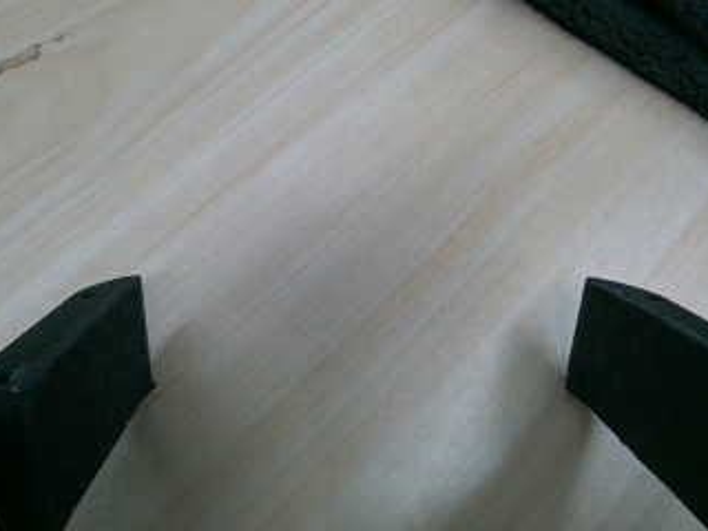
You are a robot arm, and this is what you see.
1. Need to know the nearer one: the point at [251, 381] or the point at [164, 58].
The point at [251, 381]
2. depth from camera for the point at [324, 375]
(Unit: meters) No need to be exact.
0.10 m
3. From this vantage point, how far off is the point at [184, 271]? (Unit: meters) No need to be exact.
0.11 m
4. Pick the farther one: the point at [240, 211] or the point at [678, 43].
The point at [678, 43]
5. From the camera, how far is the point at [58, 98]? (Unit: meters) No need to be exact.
0.13 m
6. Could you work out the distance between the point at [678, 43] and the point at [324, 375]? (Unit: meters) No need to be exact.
0.13 m
